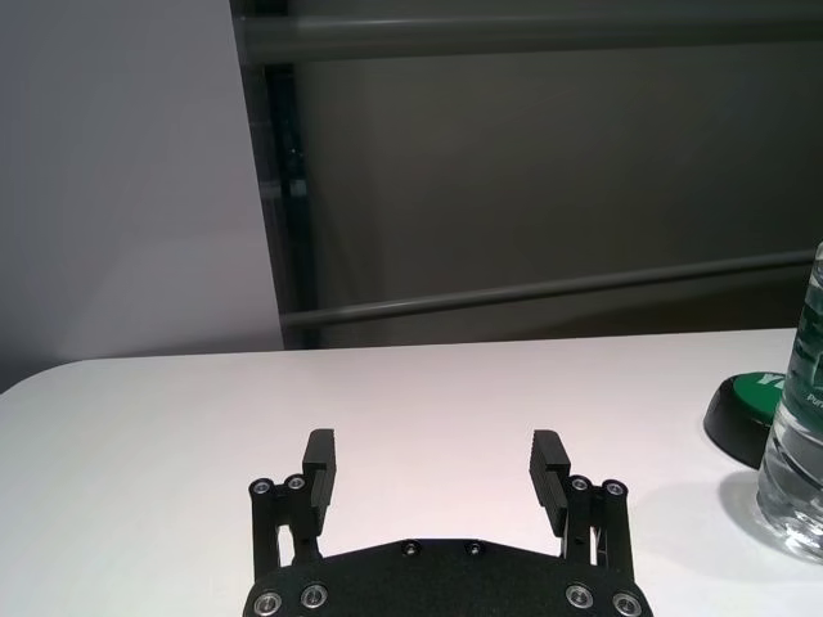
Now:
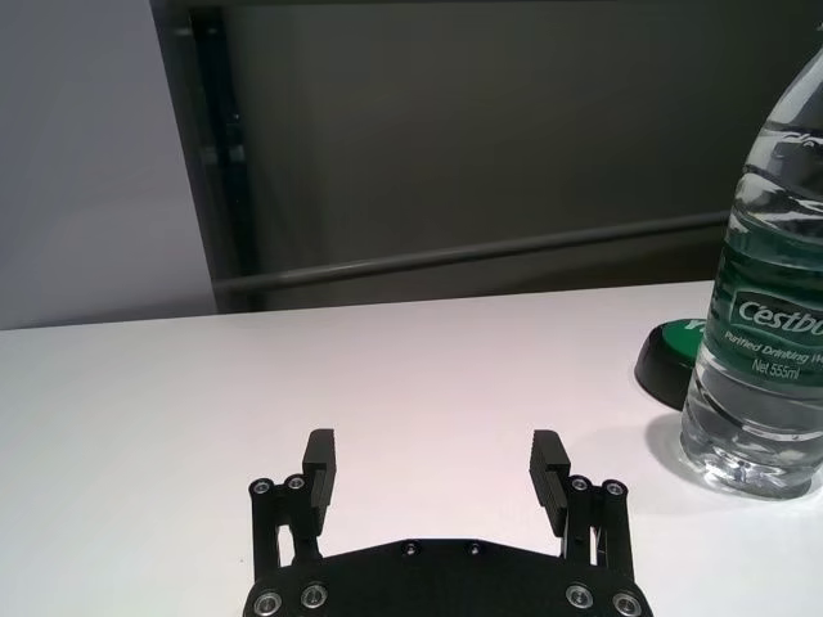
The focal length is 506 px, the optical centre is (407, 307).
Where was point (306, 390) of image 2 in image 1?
[371, 429]
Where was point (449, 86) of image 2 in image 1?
[506, 127]
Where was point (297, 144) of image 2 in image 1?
[358, 183]
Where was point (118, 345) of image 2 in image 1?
[193, 376]
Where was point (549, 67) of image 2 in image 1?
[607, 107]
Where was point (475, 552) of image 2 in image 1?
on the gripper
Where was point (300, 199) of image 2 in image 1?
[359, 236]
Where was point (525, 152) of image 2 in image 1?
[581, 190]
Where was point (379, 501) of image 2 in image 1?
hidden
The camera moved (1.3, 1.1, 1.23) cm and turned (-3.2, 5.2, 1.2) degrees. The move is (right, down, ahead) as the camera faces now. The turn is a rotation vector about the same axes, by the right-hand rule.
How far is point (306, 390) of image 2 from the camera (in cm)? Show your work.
Same point in image 1: (371, 429)
Lens distortion: small
With the camera's turn undone = (371, 429) rotated by (3.2, -5.2, -1.2) degrees = (327, 402)
Parallax in x = 327 − 306 = 21 px
Pixels from centre = 327 − 407 = -80 px
Depth = (focal length × move right − pixels from centre × move ahead) / parallax = (506 × 1.3 − (-80) × 1.23) / 21 = (657.8 − (-98.4)) / 21 = 756.2 / 21 = 36.0 cm
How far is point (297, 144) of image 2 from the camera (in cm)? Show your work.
Same point in image 1: (358, 183)
Lens distortion: small
With the camera's turn undone = (358, 183) rotated by (3.2, -5.2, -1.2) degrees = (307, 152)
Parallax in x = 307 − 297 = 10 px
Pixels from centre = 307 − 407 = -100 px
Depth = (focal length × move right − pixels from centre × move ahead) / parallax = (506 × 1.3 − (-100) × 1.23) / 10 = (657.8 − (-123)) / 10 = 780.8 / 10 = 78.1 cm
